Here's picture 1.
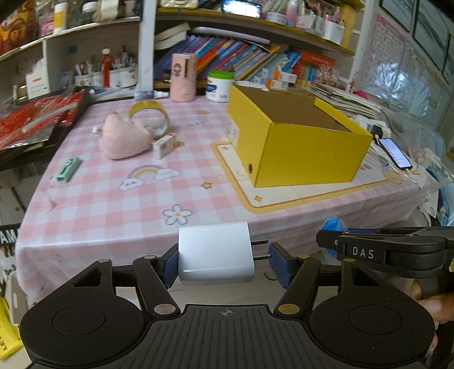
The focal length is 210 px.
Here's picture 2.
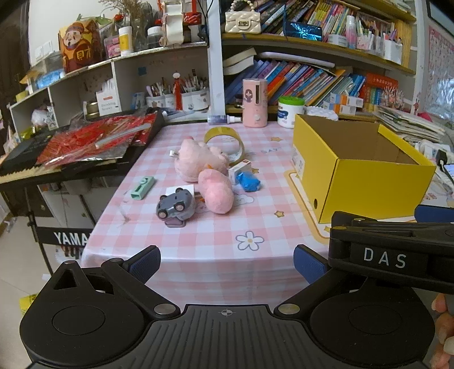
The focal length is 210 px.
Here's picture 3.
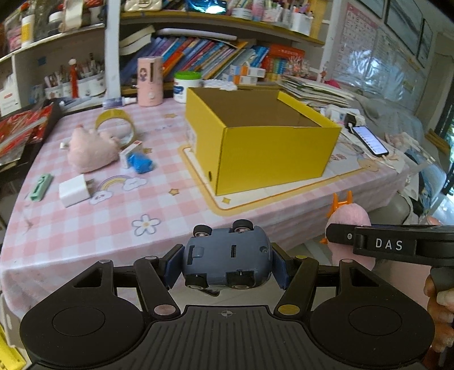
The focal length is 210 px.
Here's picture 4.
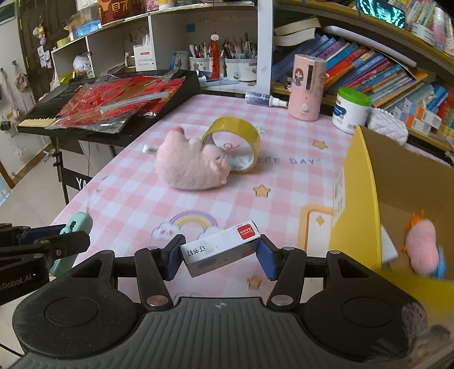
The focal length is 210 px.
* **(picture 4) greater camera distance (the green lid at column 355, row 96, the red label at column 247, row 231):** The green lid.
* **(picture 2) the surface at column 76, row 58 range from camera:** 58.4 cm.
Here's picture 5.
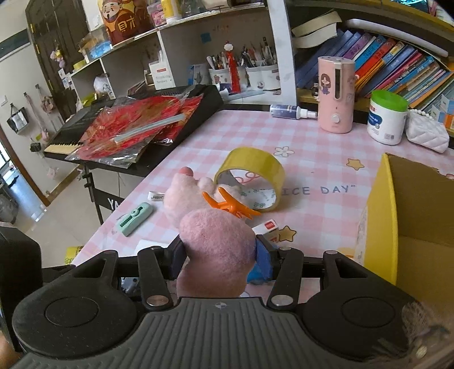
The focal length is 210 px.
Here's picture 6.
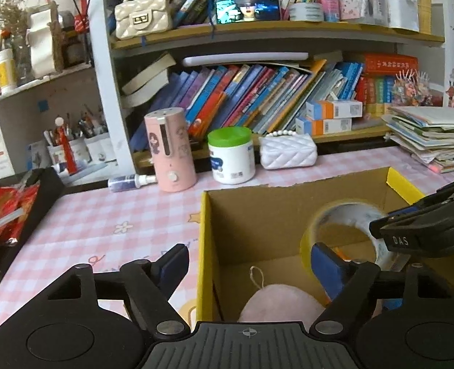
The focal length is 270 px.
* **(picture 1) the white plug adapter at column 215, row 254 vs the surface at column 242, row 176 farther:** The surface at column 242, row 176.
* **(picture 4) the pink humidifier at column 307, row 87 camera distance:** 43.9 cm.
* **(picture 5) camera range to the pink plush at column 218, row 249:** 11.4 cm.
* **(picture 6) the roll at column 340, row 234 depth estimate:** 34.9 cm.
